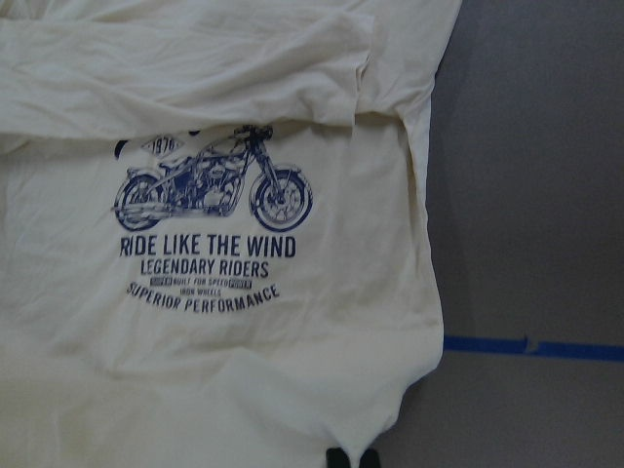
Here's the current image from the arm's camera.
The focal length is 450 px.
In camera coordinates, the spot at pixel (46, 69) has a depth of 0.40 m.
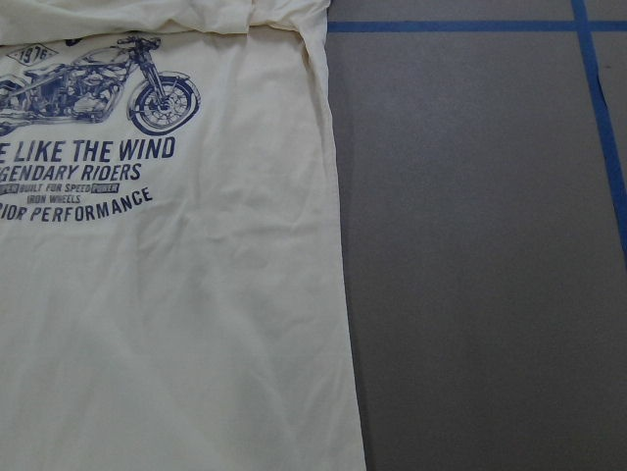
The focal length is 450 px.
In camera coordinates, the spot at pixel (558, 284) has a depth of 0.27 m.
